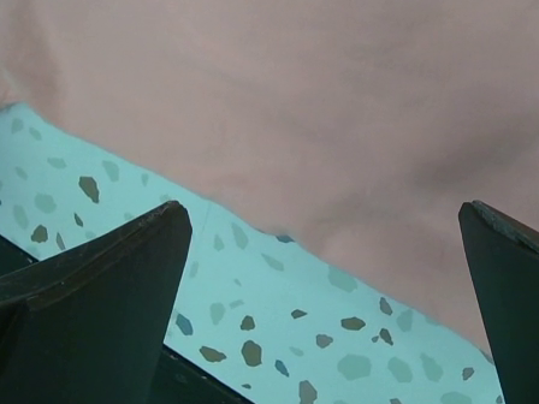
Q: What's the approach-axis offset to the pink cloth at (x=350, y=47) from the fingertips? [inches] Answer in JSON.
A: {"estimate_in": 4}
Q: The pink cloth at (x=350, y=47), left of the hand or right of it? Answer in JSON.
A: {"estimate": "right"}
